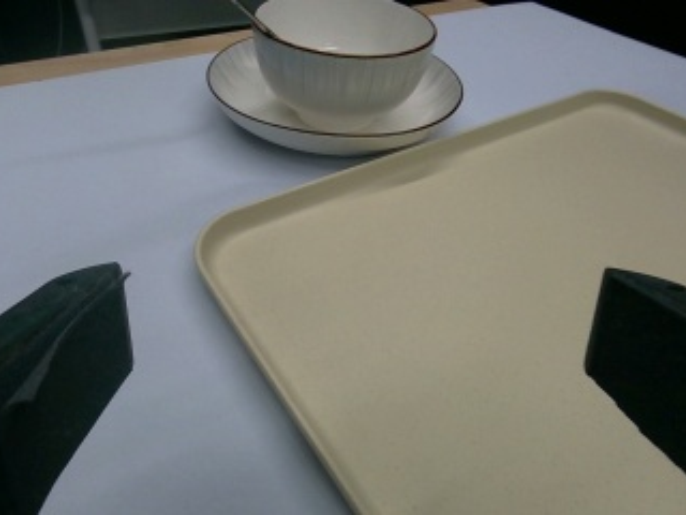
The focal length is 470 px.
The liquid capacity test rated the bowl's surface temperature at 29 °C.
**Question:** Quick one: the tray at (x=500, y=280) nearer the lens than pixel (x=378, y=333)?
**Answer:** No.

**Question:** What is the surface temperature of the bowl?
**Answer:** 29 °C

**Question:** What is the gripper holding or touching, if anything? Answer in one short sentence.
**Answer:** The gripper's jaws are open and it isn't holding anything.

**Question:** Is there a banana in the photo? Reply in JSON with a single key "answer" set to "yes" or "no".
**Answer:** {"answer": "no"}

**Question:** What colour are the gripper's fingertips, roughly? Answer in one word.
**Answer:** Black

